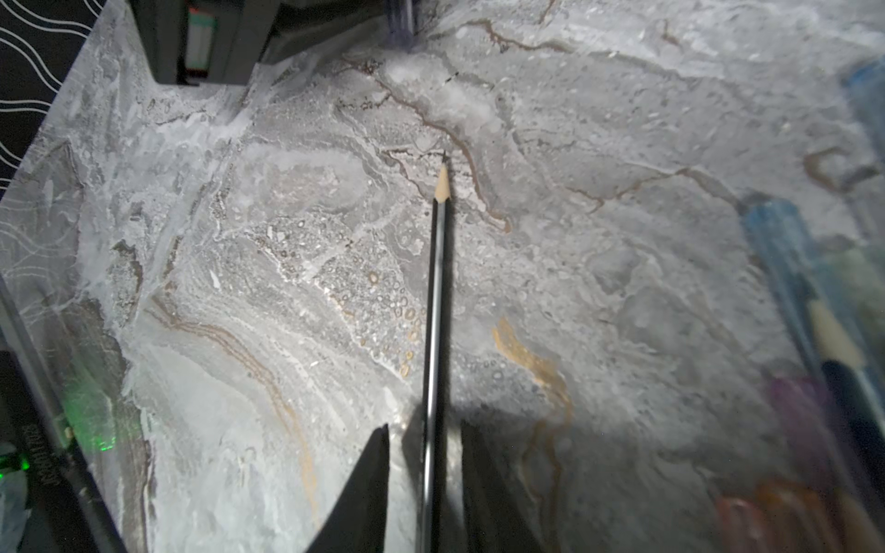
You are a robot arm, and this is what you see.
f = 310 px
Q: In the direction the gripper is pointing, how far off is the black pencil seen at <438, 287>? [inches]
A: Around 1.2 in forward.
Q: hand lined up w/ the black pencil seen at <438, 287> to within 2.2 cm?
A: No
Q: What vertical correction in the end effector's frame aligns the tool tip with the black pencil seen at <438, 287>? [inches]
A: The gripper should go 1.4 in up.
